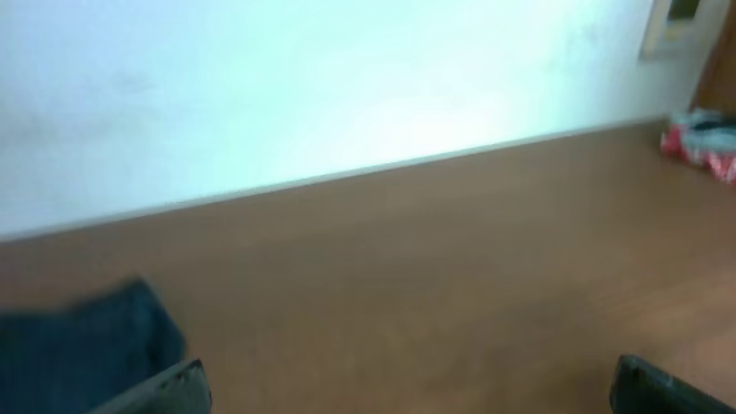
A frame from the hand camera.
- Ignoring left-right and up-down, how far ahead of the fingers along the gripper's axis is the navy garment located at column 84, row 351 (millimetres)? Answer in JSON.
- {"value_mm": 180}
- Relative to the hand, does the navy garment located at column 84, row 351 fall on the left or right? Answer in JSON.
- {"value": "left"}
